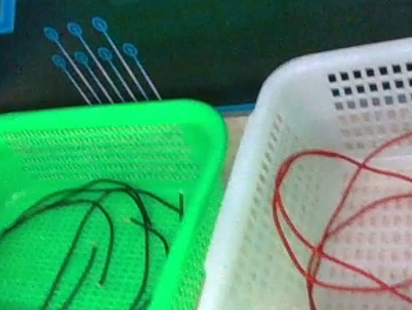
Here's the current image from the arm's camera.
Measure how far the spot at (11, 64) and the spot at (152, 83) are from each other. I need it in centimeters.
19.8
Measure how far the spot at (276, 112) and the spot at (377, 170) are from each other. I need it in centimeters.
10.4
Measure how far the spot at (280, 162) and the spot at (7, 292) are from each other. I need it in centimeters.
32.7
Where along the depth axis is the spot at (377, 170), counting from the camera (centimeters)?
45.4
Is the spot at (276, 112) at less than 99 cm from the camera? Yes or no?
yes
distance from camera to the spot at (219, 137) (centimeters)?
44.4
